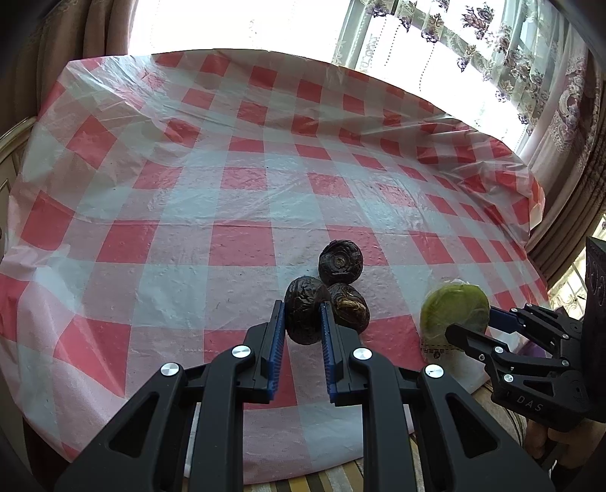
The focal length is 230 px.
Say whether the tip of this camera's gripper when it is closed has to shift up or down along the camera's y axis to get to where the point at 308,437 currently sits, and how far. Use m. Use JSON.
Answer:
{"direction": "down", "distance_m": 0.077}

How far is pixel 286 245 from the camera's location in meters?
0.21

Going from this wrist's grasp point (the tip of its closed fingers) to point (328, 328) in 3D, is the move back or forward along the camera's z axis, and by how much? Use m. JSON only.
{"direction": "back", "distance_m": 0.034}

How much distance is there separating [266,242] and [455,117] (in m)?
0.68

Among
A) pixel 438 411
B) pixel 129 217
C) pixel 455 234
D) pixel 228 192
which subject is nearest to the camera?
pixel 438 411

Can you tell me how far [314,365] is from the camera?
0.14 meters

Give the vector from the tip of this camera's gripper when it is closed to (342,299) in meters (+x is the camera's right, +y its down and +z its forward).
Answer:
(0.026, -0.002, 0.026)

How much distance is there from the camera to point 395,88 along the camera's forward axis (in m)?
0.48

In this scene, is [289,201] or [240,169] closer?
[289,201]

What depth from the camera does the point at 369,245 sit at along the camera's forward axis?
238 millimetres

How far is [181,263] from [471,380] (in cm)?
27.3

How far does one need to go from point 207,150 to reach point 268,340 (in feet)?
1.04

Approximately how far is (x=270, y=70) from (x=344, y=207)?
0.39m

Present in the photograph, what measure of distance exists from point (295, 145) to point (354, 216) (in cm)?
19.9

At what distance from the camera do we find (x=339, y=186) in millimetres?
310

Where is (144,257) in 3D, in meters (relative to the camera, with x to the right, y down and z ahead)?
(-0.137, 0.005, 0.165)

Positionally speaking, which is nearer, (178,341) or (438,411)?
(438,411)

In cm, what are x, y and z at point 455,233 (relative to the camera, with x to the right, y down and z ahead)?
(23.7, -2.8, 31.1)

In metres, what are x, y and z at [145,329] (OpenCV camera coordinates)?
(-0.111, 0.054, 0.129)

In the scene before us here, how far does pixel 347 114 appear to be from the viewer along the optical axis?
470 millimetres

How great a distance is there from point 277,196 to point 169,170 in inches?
5.94

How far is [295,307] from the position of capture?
116mm

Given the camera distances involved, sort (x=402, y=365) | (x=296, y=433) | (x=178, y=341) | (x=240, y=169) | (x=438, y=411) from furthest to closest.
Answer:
(x=240, y=169) > (x=402, y=365) > (x=178, y=341) > (x=296, y=433) > (x=438, y=411)

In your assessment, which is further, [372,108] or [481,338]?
[372,108]

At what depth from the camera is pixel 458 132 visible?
0.46 metres

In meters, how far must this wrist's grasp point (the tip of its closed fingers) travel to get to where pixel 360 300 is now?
0.05

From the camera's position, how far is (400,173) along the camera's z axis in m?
0.41
